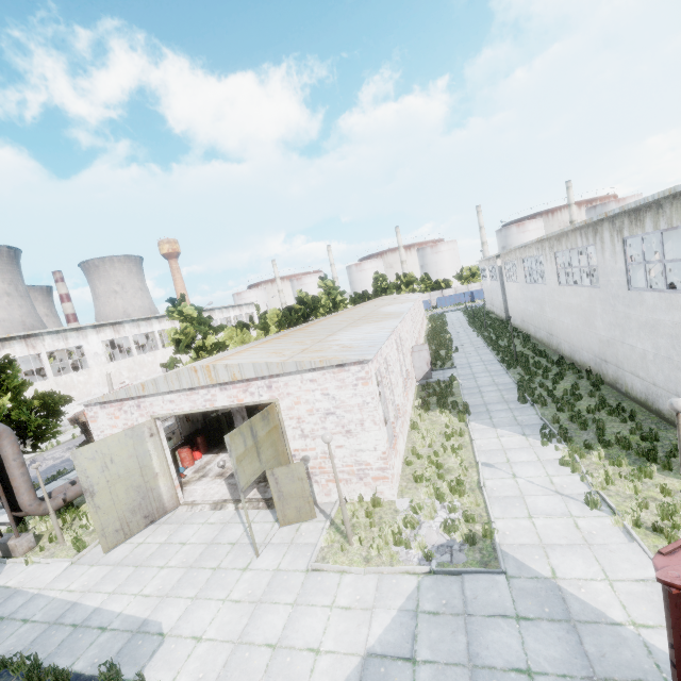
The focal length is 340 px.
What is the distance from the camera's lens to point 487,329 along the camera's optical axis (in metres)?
37.8

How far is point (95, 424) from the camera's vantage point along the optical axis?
1461 cm

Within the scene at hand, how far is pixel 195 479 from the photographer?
53.5 feet

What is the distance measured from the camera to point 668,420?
492 inches

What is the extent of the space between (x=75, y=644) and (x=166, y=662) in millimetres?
3028

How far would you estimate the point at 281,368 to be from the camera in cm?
1152

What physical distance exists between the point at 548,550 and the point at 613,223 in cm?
1279

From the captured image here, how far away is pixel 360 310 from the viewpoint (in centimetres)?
3097

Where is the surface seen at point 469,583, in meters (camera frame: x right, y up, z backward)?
(2.97, -5.58, -7.82)

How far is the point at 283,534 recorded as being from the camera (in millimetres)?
11047

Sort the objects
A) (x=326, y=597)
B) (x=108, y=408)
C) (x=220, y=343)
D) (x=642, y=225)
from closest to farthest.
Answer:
(x=326, y=597)
(x=642, y=225)
(x=108, y=408)
(x=220, y=343)

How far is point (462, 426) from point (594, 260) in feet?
100

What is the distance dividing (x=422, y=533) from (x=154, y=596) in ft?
25.5

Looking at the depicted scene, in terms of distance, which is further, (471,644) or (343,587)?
(343,587)

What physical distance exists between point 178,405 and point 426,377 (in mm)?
16556

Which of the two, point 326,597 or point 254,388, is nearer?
point 326,597

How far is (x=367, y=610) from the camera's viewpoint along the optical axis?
25.6 feet

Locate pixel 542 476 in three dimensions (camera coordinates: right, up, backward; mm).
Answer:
(6602, -4442, -11148)

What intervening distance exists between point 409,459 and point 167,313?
2268 cm

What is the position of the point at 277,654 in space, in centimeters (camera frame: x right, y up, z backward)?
(-134, -667, -723)

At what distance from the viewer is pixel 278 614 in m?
8.18

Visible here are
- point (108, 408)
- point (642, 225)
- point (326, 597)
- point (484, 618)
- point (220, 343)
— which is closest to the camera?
point (484, 618)

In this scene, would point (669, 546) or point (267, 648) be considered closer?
point (669, 546)
